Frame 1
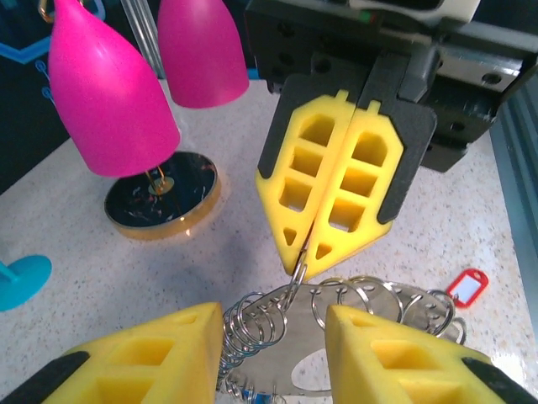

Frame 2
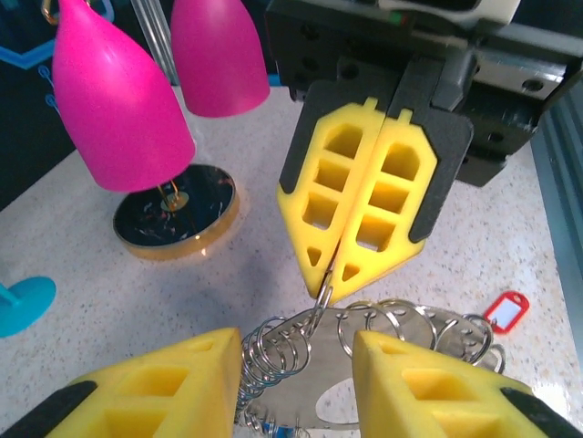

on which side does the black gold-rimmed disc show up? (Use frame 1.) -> left
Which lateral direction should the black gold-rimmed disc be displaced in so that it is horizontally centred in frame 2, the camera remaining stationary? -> right
